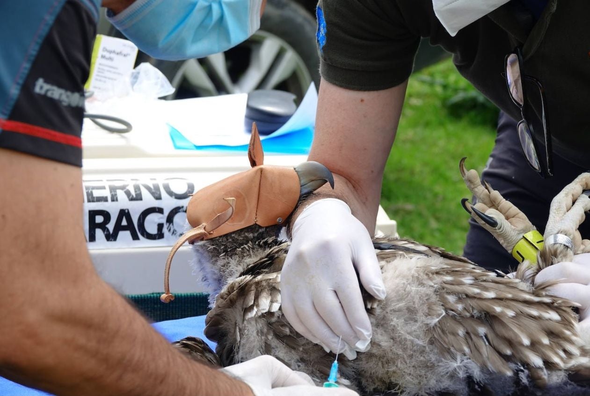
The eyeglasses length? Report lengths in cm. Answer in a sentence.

The estimated length of the eyeglasses is 14.9 cm.

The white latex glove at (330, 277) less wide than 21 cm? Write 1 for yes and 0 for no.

1

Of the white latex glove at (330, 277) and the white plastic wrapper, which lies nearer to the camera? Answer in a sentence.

Checking the white latex glove at (330, 277) against the white plastic wrapper, the one with less depth is the white latex glove.

